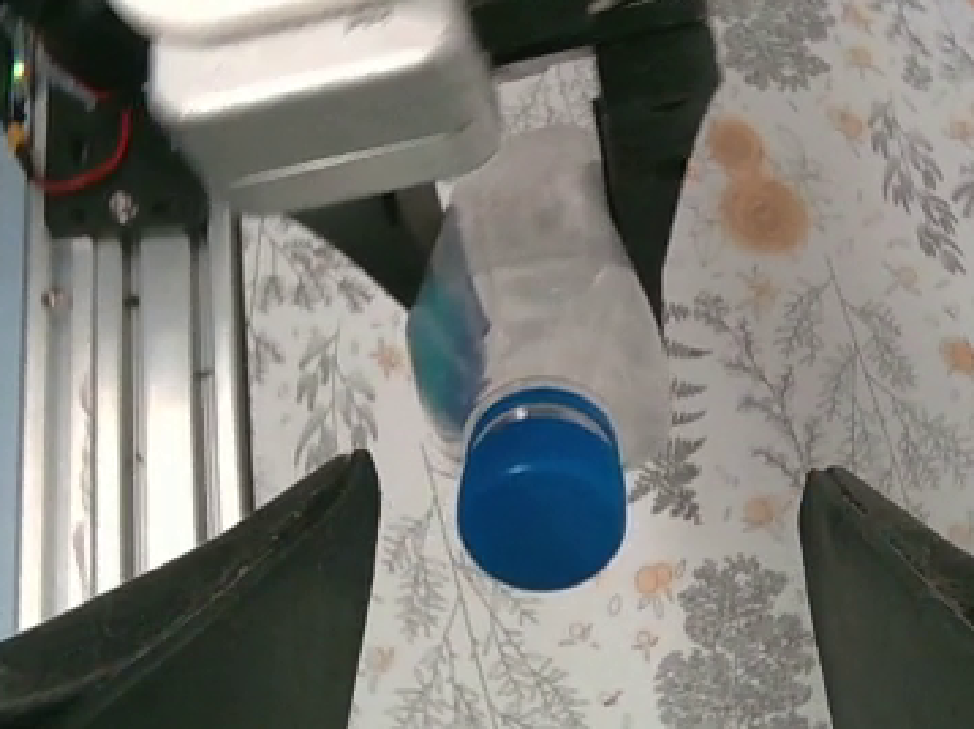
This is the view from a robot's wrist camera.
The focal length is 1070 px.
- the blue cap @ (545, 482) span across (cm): 2.9
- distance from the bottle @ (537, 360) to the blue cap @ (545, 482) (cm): 3.4
